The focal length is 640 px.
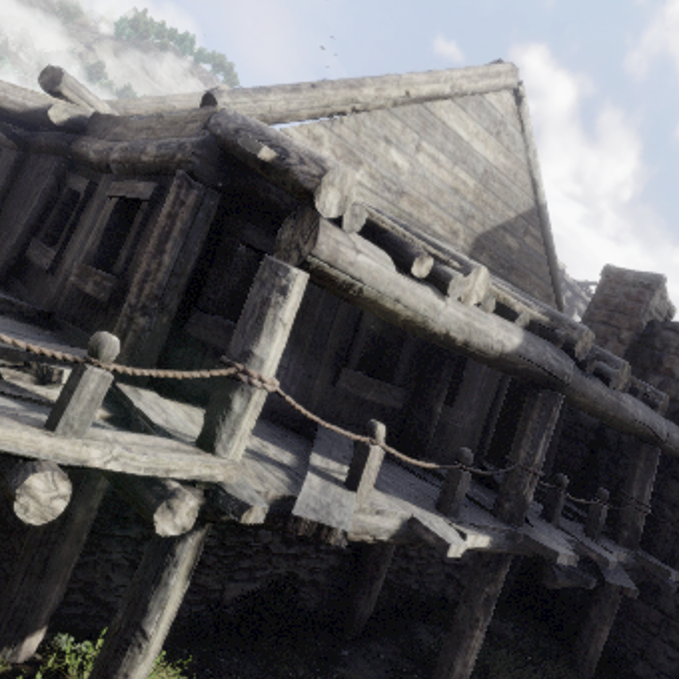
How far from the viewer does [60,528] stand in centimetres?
635

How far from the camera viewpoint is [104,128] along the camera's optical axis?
942 cm

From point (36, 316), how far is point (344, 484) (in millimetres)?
4390

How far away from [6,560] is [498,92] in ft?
29.7

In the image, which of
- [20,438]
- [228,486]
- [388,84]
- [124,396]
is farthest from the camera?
[388,84]

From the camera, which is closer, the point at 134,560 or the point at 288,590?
the point at 134,560

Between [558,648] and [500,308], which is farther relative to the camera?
[558,648]

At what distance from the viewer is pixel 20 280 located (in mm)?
9770

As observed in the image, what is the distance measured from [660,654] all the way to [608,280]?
7691 millimetres

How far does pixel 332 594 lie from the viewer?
31.2ft

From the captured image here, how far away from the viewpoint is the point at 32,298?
9011 mm

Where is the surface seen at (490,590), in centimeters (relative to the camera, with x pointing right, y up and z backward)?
(187, -311, -800)

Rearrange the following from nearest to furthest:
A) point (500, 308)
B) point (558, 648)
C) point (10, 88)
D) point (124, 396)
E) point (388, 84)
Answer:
point (124, 396) < point (500, 308) < point (388, 84) < point (10, 88) < point (558, 648)

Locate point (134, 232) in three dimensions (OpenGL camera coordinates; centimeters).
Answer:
(-231, 121, -716)

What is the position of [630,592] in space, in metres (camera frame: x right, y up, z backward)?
(4.31, -3.74, -9.56)

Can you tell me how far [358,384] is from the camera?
8.81 meters

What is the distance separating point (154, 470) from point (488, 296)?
424 centimetres

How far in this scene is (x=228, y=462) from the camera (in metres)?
4.94

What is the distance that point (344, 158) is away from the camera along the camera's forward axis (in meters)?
8.43

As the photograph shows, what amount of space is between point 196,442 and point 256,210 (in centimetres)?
333

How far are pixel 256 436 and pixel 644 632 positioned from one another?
969cm

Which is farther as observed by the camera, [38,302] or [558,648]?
[558,648]

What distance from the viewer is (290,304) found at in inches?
206
